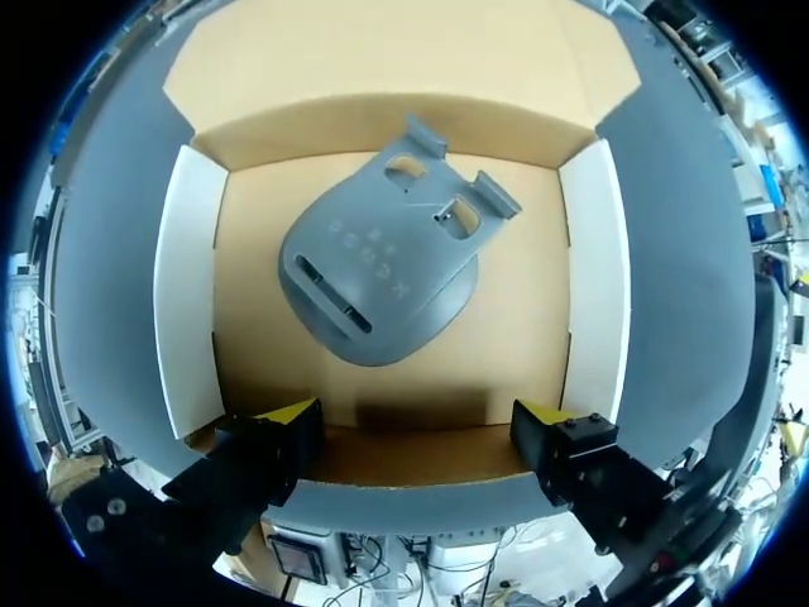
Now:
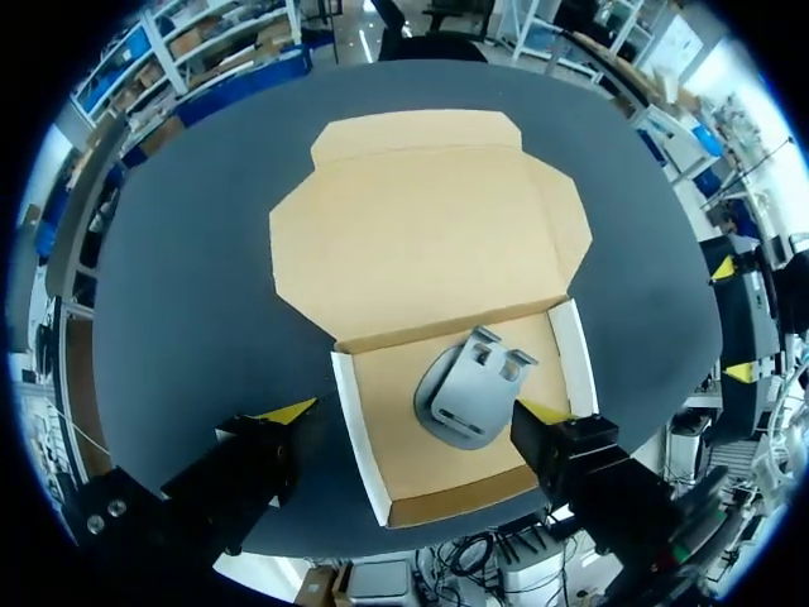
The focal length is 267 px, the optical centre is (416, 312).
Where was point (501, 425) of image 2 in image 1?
[419, 334]
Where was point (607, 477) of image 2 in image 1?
on the gripper
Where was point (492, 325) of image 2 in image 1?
[454, 158]
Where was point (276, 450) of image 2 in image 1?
on the gripper
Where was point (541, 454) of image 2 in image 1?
on the gripper
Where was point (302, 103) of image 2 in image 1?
out of view
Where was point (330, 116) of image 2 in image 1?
out of view
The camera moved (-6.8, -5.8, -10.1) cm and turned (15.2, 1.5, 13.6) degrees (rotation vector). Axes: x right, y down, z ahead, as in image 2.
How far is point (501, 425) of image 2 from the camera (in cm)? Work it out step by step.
Match in image 1: (419, 334)
Lens distortion: too large to triangulate
Depth: about 20.6 cm
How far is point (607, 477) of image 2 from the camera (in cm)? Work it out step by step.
Match in image 1: it moves with the camera, so can't triangulate
Depth: about 4.5 cm
